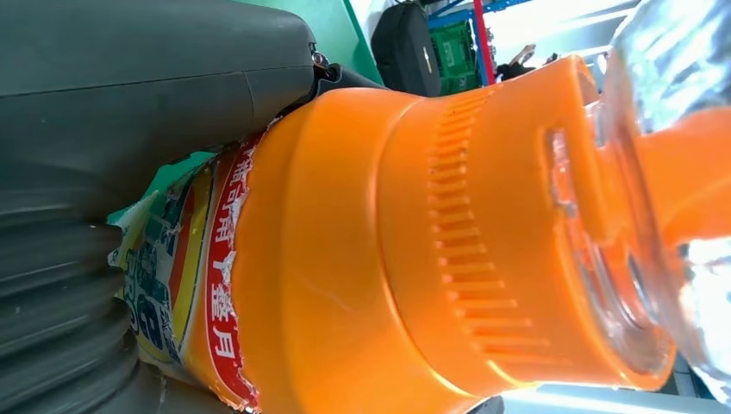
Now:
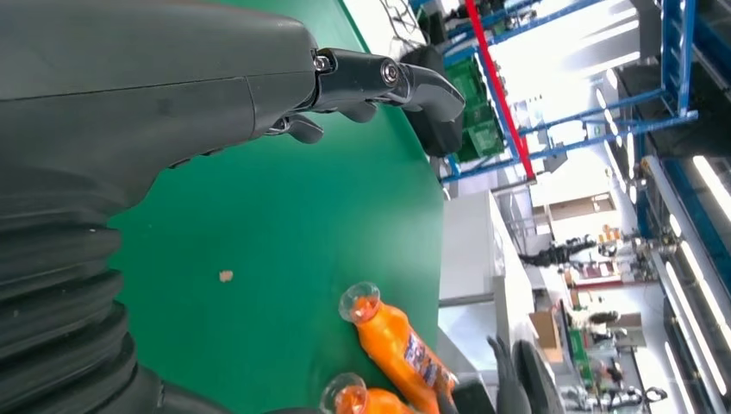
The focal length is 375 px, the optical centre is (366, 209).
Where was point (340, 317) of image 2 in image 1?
hidden
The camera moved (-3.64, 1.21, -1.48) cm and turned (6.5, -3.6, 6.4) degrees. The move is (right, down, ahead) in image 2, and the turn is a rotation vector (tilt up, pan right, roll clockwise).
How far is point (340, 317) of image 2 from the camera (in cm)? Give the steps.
Match in image 1: hidden, so can't triangulate
Estimated depth ≈ 51.0 cm
